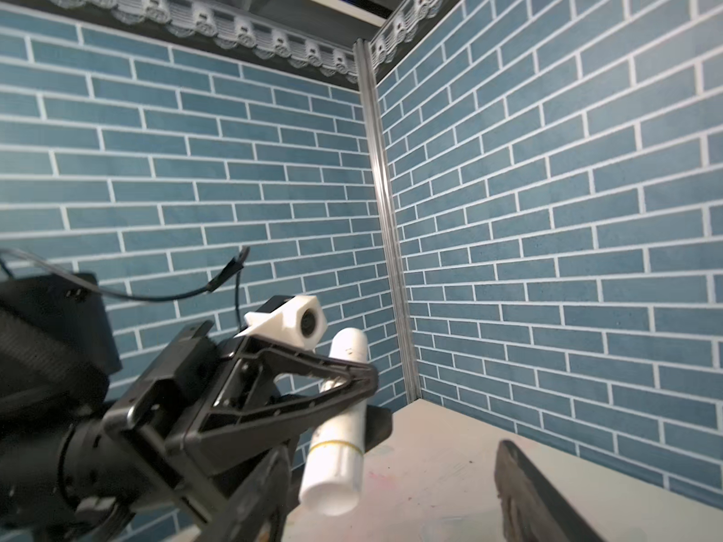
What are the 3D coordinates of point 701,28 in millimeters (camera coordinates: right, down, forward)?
(409, -274, 344)

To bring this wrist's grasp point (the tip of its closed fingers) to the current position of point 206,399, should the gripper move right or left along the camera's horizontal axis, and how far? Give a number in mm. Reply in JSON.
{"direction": "left", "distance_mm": 78}

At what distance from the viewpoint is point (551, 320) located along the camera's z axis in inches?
21.16

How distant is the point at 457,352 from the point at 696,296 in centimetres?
45.9

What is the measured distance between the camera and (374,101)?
2.872ft

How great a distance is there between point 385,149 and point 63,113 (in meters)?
0.645

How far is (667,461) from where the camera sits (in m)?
0.412

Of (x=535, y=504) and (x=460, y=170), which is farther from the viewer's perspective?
(x=460, y=170)

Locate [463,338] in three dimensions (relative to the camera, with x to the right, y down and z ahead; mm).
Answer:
(251, 155, 722)

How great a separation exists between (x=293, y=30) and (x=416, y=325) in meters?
0.770

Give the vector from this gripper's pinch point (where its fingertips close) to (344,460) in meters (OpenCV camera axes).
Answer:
(-0.014, 0.020, 0.035)

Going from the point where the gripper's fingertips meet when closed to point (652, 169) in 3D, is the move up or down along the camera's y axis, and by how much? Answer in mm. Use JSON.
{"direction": "up", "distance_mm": 187}

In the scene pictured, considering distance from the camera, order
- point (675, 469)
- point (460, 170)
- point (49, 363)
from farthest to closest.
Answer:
point (460, 170) → point (675, 469) → point (49, 363)

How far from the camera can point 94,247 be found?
1.836ft

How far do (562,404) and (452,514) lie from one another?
0.923 ft

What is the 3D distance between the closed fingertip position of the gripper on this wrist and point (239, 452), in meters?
0.074

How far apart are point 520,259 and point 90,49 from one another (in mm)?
837

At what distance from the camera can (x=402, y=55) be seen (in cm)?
77.5

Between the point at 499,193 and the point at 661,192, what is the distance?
0.250 metres

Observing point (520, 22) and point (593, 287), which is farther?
point (520, 22)

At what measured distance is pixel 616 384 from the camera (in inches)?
18.01

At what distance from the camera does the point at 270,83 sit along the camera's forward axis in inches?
29.38

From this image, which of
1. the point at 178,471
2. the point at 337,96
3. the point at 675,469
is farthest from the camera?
the point at 337,96

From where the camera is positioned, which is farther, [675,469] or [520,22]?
[520,22]

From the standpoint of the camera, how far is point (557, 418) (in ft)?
1.798

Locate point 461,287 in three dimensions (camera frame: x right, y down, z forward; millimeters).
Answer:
(239, 38, 706)

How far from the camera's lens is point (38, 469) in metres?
0.160
